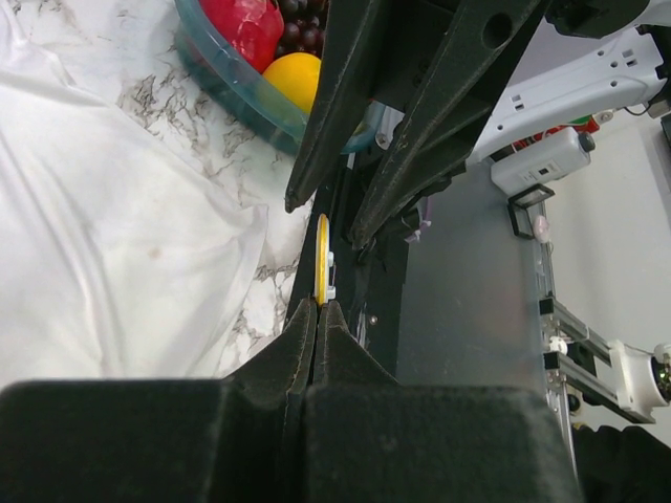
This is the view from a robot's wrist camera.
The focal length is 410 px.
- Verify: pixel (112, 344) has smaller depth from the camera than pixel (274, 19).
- Yes
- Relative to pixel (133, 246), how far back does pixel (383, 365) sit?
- 14.0 cm
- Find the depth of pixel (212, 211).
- 39.2 cm
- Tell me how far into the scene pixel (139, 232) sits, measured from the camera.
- 34.1 cm
